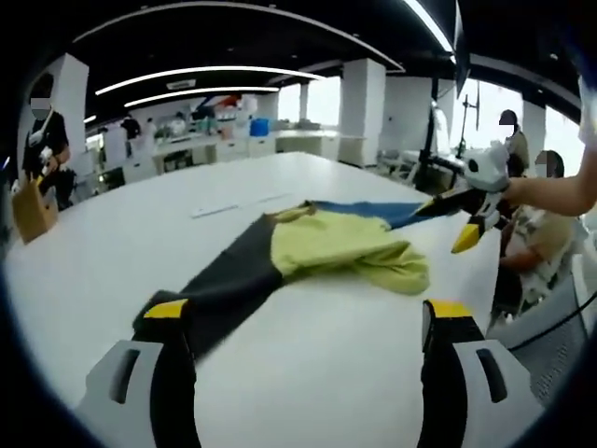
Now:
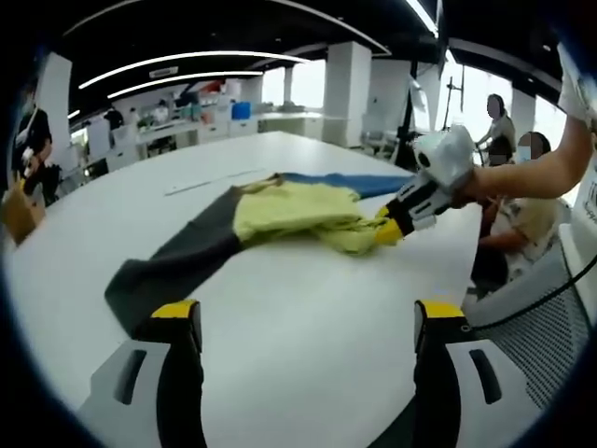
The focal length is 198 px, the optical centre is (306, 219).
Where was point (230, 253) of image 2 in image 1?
[272, 289]
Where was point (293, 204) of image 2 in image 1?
[329, 236]
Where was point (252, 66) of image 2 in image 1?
[268, 82]
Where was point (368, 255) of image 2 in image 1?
[408, 290]
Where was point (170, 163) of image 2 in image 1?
[192, 182]
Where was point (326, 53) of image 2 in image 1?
[340, 70]
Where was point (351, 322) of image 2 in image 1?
[393, 354]
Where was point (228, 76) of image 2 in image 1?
[244, 91]
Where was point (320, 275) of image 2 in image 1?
[363, 311]
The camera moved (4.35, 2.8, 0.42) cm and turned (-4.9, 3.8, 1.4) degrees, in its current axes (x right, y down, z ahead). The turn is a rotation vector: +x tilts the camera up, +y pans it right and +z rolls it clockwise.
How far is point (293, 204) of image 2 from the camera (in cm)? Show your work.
In image 1: (329, 236)
Lens distortion: small
Without the rotation = (329, 236) rotated by (4.9, -3.8, -1.4) degrees = (316, 219)
Parallax in x = 316 - 293 = 23 px
Pixels from centre = 316 - 306 = 10 px
Depth = (focal length · move right - pixels from centre · move ahead) / parallax = (198 · 4.35 - 10 · 0.42) / 23 = (861.3 - 4.2) / 23 = 857.1 / 23 = 37.3 cm
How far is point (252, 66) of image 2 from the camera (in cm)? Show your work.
In image 1: (268, 82)
Lens distortion: too large to triangulate
Depth ≈ 507.3 cm
